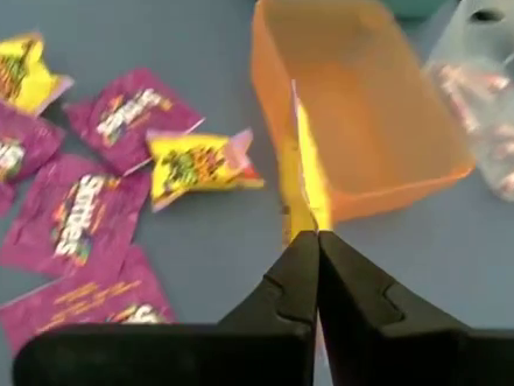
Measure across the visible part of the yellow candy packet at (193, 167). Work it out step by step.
True size ~ 6.6 cm
Endpoints: (153, 171), (250, 163)
Size in the image = sqrt((250 - 153)**2 + (171 - 163)**2) = 97 px
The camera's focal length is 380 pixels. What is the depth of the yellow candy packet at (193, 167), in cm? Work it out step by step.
Distance = focal length * true size / size in the image = 380 * 6.6 / 97 = 25.9 cm
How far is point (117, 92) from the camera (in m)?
0.29
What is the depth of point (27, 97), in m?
0.26
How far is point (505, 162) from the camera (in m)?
0.37
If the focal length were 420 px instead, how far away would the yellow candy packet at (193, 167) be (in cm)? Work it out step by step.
Distance = focal length * true size / size in the image = 420 * 6.6 / 97 = 28.6 cm
